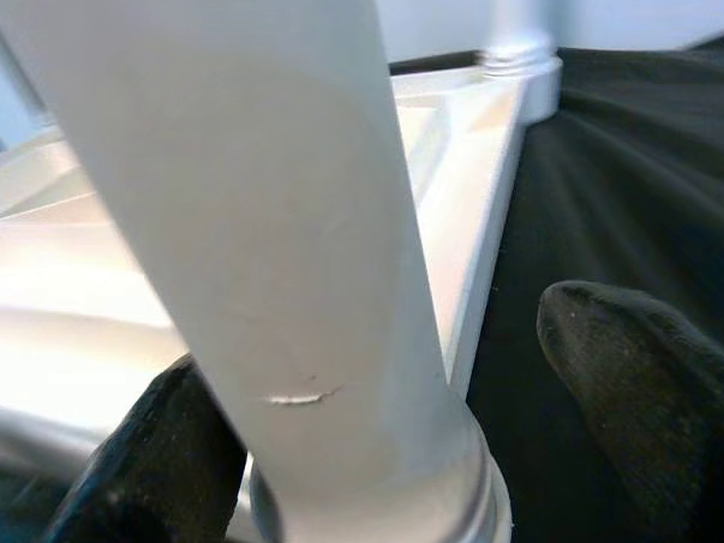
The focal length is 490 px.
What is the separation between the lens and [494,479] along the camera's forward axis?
0.084 m

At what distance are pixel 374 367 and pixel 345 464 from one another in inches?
0.67

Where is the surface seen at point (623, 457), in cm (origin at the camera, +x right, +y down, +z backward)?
(3.9, 2.7, -7.2)

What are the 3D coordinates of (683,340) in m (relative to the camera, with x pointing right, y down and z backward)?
(0.045, 0.010, -0.068)

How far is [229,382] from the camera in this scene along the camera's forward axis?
0.209 ft

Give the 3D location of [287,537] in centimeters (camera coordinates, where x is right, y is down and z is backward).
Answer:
(-1.1, 4.0, -7.3)

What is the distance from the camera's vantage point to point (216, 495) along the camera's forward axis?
0.069 m

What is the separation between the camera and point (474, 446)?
0.083 m

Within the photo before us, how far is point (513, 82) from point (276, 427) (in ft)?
1.341

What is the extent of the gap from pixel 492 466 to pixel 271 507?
39mm

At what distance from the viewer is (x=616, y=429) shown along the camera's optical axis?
0.241 feet

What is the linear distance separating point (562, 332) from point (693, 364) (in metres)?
0.025

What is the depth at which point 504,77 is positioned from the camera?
41.4 centimetres

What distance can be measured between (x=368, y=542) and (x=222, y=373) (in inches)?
1.28

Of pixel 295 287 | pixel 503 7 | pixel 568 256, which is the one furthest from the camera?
pixel 503 7

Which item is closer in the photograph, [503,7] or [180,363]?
[180,363]

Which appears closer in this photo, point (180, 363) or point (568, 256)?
point (180, 363)

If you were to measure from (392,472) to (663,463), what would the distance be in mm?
37

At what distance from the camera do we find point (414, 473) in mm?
71

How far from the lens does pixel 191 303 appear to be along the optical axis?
2.29 inches

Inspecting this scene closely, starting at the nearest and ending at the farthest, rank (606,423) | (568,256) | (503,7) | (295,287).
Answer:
(295,287) < (606,423) < (568,256) < (503,7)

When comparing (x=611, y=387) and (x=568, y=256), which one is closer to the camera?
(x=611, y=387)

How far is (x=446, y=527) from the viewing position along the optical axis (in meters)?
0.071
